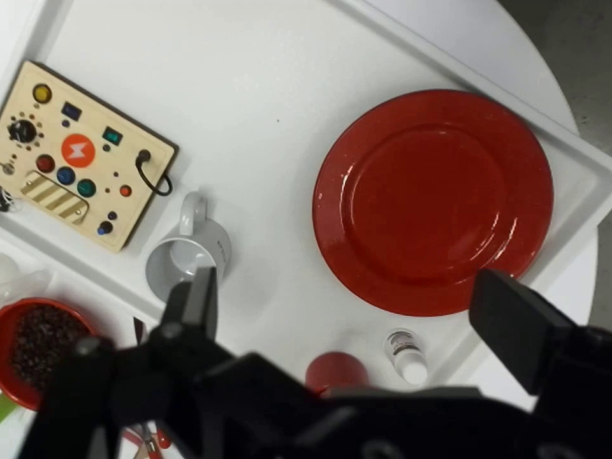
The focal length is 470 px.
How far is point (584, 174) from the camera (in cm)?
52.3
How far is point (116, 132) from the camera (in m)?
0.547
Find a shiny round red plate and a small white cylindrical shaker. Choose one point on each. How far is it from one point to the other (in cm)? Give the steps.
Shiny round red plate: at (429, 203), depth ≈ 54.4 cm
Small white cylindrical shaker: at (406, 357), depth ≈ 53.8 cm
Gap in the image plane ≈ 18.0 cm
Depth gap = 54.4 − 53.8 = 0.6 cm
Distance = √(gap in the image plane² + depth gap²) = √(18.0² + 0.6²) = 18.0 cm
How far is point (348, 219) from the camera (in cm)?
55.7
